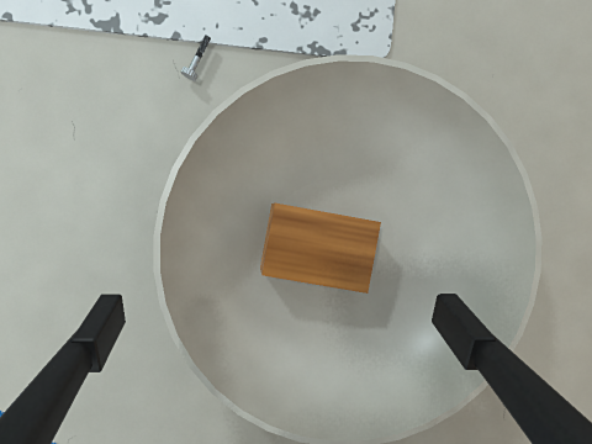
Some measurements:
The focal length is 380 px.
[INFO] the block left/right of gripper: right
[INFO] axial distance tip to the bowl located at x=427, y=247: 9.4 centimeters
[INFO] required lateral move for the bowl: right
